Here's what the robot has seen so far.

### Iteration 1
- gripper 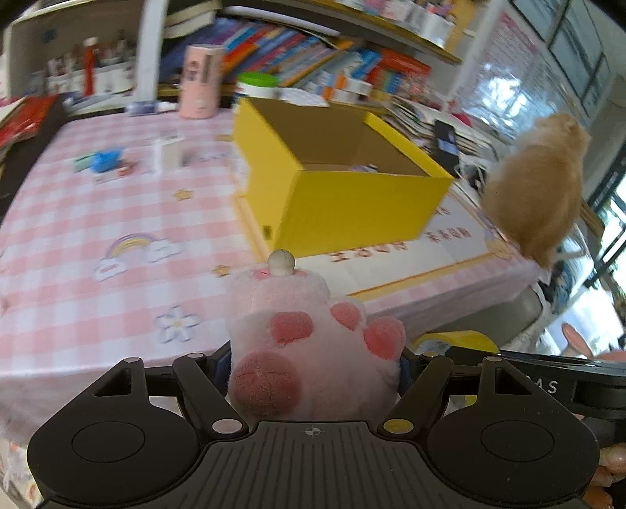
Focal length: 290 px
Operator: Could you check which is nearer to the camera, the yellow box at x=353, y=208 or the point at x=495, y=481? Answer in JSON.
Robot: {"value": "point at x=495, y=481"}
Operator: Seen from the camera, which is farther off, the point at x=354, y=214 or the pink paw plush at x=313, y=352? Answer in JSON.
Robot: {"value": "point at x=354, y=214"}
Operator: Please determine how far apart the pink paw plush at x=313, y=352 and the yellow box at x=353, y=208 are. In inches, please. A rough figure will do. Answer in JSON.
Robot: {"value_in": 9}

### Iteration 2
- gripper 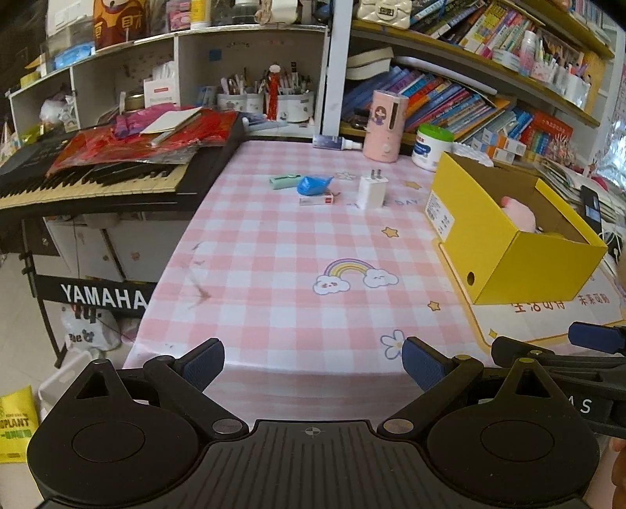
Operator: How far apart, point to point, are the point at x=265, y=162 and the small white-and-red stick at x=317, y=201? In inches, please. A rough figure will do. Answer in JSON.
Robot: {"value_in": 8}
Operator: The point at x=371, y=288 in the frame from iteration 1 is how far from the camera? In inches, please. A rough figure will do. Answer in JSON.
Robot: {"value_in": 14}
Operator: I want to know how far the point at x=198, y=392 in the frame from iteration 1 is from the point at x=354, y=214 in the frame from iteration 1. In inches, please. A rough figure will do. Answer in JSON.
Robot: {"value_in": 11}
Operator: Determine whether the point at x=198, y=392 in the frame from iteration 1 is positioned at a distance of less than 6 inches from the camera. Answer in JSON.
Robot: {"value": true}
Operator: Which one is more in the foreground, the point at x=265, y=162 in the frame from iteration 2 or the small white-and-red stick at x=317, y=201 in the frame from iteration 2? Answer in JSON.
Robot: {"value": "small white-and-red stick at x=317, y=201 in the frame from iteration 2"}
